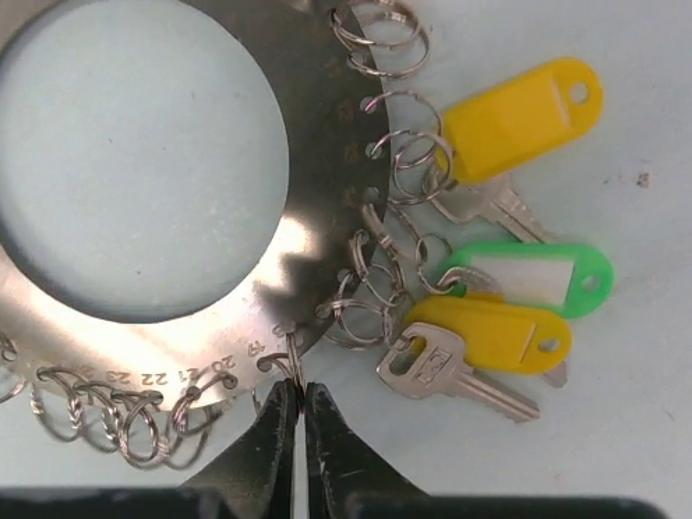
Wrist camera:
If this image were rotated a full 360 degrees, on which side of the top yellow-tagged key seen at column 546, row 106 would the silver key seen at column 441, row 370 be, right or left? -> Left.
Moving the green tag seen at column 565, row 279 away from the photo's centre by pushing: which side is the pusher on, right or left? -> Left.
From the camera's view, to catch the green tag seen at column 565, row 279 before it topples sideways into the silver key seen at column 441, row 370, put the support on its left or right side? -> Left.
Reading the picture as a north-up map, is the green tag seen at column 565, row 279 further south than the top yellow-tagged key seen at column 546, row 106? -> Yes.
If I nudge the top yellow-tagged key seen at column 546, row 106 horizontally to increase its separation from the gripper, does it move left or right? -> Right.
